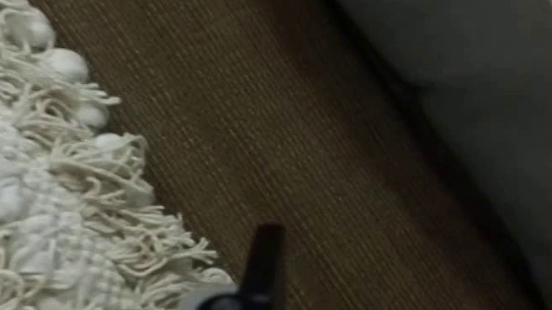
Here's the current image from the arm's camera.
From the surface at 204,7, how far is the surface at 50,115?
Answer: 14.4 cm
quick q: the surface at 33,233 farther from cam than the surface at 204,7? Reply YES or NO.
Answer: NO
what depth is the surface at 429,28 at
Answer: 30.7 cm
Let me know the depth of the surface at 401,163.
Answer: 35.6 cm
